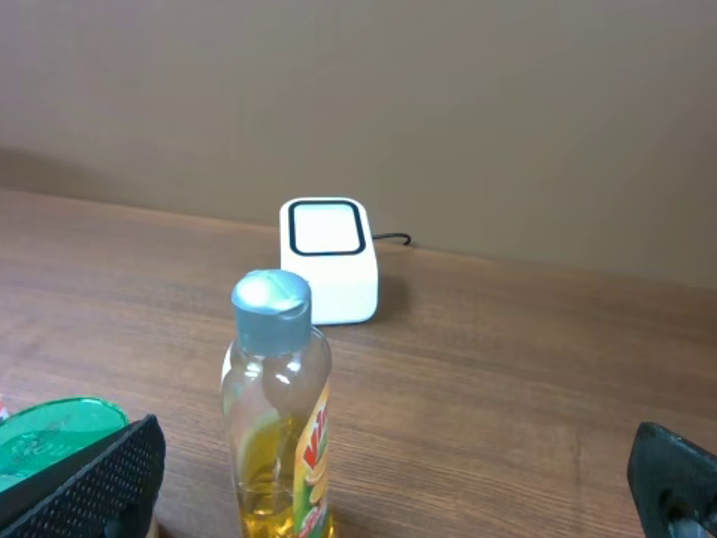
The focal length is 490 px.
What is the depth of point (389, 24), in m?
0.54
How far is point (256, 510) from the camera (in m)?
0.22
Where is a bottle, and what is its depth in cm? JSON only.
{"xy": [280, 357], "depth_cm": 19.5}
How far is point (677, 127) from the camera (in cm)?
52.2
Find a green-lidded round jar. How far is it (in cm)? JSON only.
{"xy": [54, 428], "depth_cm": 22.2}
